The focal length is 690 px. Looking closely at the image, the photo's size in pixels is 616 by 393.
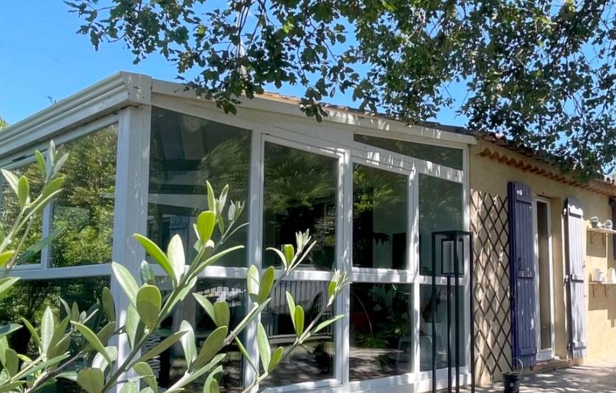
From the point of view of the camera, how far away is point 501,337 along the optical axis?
7556 millimetres

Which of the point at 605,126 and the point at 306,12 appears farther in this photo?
the point at 605,126

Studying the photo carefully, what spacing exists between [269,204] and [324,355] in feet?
4.44

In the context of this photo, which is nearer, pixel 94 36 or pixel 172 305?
pixel 172 305

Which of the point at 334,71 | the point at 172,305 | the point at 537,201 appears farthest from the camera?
the point at 537,201

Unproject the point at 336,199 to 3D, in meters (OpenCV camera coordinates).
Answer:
(0.27, 0.02, 5.97)

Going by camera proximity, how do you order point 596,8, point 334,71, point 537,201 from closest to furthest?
point 334,71, point 596,8, point 537,201

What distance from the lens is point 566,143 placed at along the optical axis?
7.63m

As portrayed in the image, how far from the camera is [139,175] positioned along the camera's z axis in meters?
4.75

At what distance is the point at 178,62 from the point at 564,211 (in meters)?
5.99

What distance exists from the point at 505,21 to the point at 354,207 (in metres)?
2.87

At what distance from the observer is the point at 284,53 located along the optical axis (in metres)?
4.99

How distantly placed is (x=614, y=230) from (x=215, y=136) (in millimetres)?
7577

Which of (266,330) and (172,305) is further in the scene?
(266,330)

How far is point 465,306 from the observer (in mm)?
7030

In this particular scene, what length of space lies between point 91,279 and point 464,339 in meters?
3.78

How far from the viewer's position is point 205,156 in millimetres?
5233

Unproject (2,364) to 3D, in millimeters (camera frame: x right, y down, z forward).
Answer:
(-542, 302, 1313)

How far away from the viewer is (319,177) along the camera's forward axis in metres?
5.94

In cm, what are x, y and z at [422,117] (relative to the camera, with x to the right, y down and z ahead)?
(115, -77, 666)

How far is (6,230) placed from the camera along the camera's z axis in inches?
43.0

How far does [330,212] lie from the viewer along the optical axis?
5938mm

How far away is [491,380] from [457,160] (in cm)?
240
